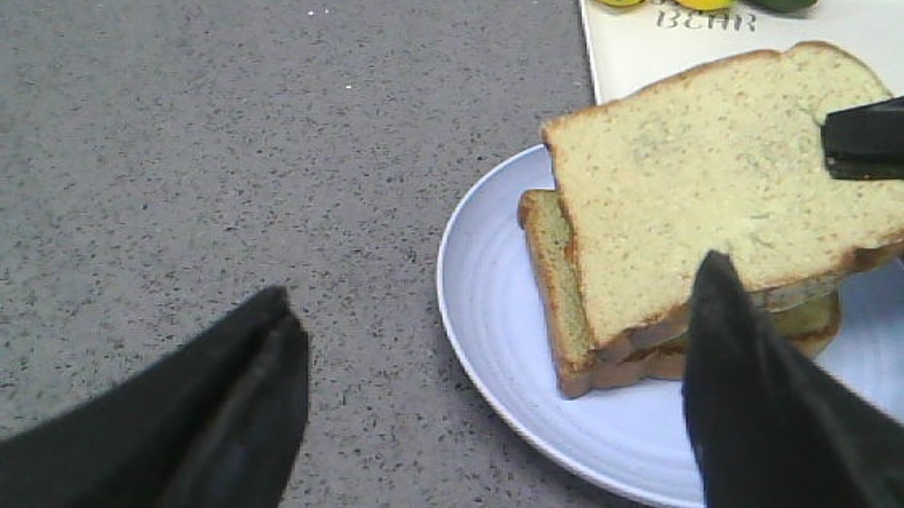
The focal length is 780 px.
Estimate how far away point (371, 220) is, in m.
0.422
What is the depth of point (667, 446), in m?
0.326
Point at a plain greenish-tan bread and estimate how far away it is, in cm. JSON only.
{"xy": [690, 167], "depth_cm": 32.8}
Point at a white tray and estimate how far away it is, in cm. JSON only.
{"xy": [895, 23], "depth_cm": 64.0}
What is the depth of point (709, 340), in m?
0.112
